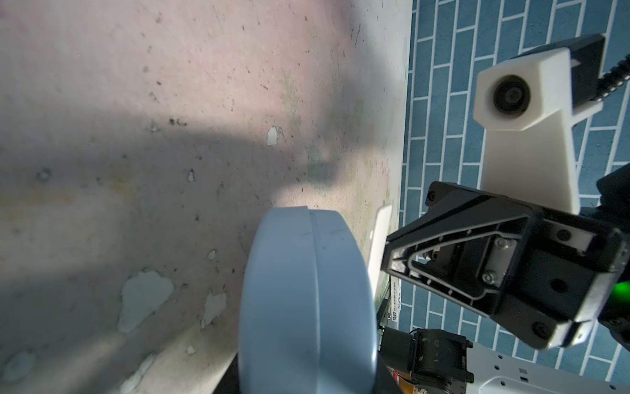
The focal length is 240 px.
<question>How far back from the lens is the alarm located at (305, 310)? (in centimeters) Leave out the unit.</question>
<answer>7</answer>
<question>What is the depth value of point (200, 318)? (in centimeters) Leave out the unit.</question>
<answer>10</answer>
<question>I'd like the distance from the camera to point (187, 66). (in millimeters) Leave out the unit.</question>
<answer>91</answer>
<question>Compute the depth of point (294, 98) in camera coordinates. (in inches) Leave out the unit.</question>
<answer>6</answer>
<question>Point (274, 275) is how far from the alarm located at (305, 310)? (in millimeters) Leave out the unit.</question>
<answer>14</answer>
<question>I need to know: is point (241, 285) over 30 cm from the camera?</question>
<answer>no</answer>
